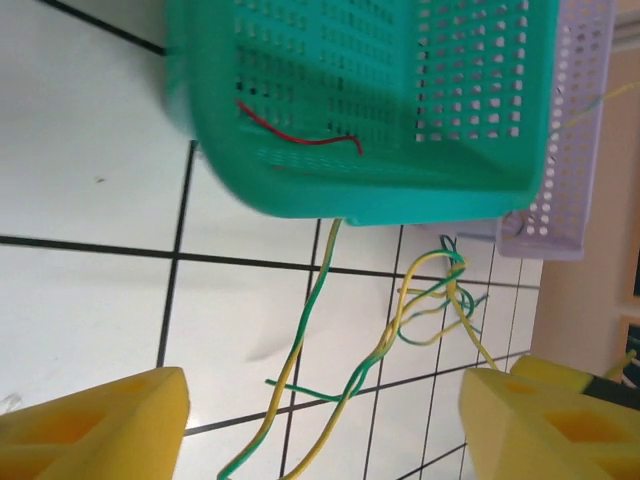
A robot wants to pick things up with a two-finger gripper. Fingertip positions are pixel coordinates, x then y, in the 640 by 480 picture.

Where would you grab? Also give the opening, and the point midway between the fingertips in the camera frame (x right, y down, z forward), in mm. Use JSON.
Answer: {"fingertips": [[312, 429], [329, 379]], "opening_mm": 38, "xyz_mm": [2, 119, 290]}

